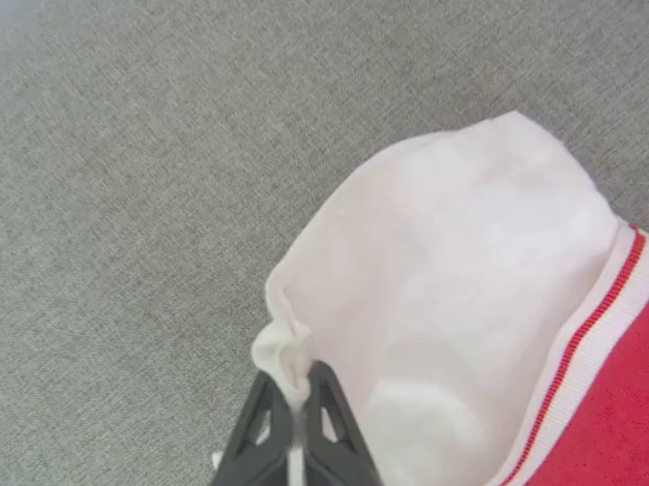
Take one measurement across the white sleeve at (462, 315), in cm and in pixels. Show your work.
Physical span ~ 8.5 cm
Edge pixels: (345, 182), (531, 392)
Apparent span = sqrt((531 - 345)**2 + (392 - 182)**2) = 281 px
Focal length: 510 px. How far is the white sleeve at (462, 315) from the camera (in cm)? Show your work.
Distance = focal length * physical span / apparent span = 510 * 8.5 / 281 = 15.4 cm
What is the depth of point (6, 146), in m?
0.19
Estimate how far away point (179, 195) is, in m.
0.18
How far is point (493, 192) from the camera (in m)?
0.15
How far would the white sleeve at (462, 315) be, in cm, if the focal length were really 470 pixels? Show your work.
Distance = focal length * physical span / apparent span = 470 * 8.5 / 281 = 14.2 cm
